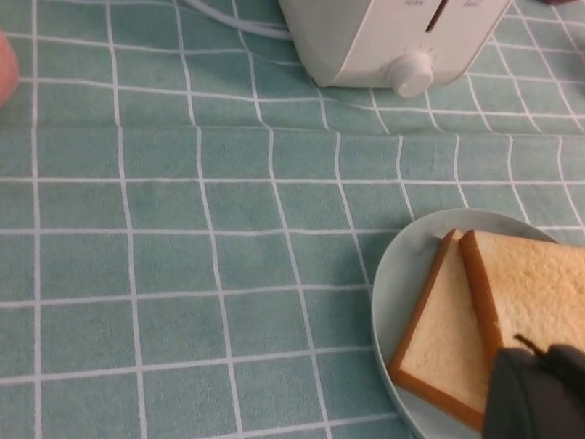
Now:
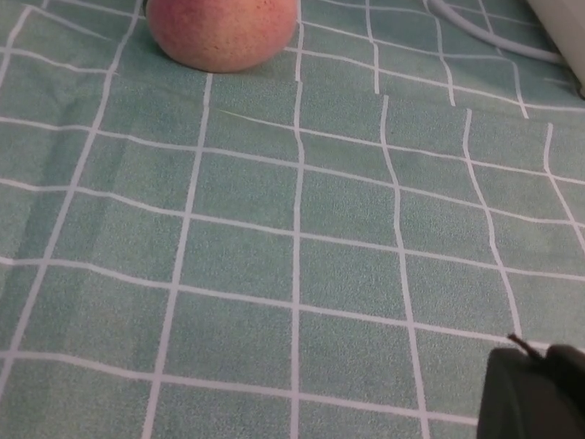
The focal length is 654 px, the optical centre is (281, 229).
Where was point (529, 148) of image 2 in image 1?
[255, 156]
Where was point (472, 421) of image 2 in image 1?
[185, 437]
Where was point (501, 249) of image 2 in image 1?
[222, 271]
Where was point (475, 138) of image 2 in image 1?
[207, 156]
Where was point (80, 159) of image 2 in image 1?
out of view
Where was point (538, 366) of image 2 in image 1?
on the gripper
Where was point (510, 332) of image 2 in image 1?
[224, 348]
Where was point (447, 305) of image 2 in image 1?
[173, 335]
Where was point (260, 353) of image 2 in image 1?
[6, 429]
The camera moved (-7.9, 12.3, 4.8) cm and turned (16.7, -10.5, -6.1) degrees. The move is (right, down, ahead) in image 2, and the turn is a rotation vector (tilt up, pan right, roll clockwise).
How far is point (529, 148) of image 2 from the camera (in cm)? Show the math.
Same point in image 1: (255, 156)
Lens distortion: small
Without the rotation = (255, 156) rotated by (-16.7, 10.5, 6.1) degrees = (374, 353)
Disparity in y = 353 - 148 = 205 px
Pixels from centre = 353 - 229 = 124 px
Depth = (focal length · move down - pixels from centre · move ahead) / disparity = (654 · 12.3 - 124 · 4.8) / 205 = (8044.2 - 595.2) / 205 = 7449 / 205 = 36.3 cm
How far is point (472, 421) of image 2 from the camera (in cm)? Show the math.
Same point in image 1: (185, 437)
Lens distortion: small
Without the rotation = (185, 437) rotated by (-16.7, 10.5, 6.1) degrees = (265, 664)
Disparity in y = 664 - 421 = 243 px
Pixels from centre = 664 - 229 = 435 px
Depth = (focal length · move down - pixels from centre · move ahead) / disparity = (654 · 12.3 - 435 · 4.8) / 243 = (8044.2 - 2088) / 243 = 5956.2 / 243 = 24.5 cm
